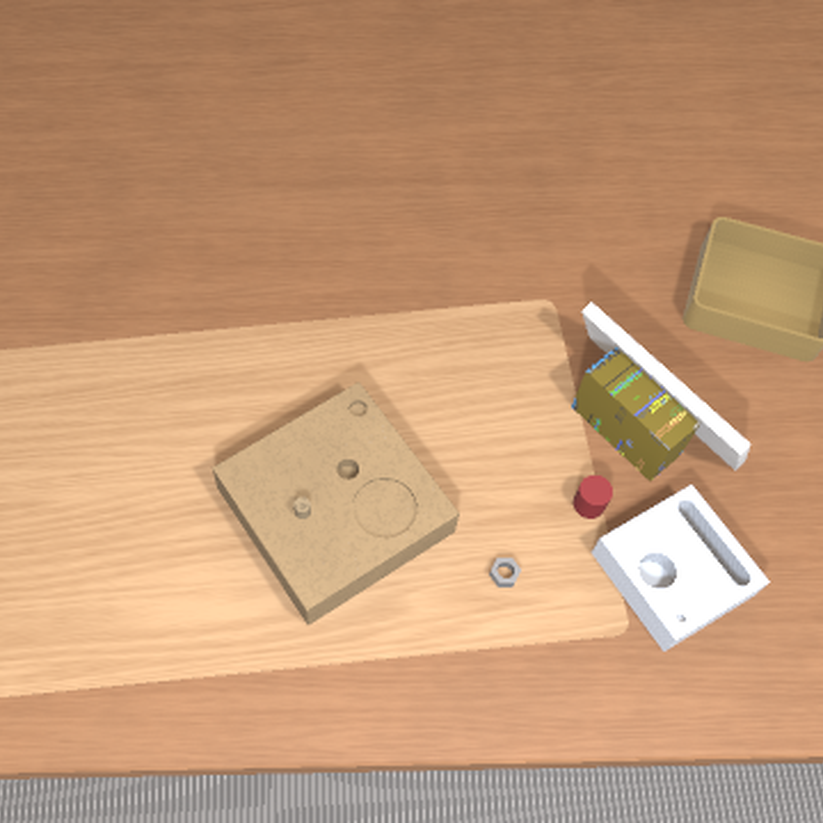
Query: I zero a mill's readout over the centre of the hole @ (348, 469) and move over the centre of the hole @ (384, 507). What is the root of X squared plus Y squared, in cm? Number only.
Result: 4.0
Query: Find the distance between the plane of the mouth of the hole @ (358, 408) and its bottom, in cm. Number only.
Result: 0.6
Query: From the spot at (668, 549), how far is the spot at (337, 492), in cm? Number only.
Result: 24.0
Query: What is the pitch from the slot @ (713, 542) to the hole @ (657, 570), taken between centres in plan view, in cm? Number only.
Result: 4.8
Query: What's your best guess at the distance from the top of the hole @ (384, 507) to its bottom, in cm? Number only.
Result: 0.3
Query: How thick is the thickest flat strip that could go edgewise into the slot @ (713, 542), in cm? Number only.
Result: 1.3
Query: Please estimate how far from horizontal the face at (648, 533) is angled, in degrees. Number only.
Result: 0
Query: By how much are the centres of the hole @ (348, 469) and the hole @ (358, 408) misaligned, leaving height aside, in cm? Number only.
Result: 5.1
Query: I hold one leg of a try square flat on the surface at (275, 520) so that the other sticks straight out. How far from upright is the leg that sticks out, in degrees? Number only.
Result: 0
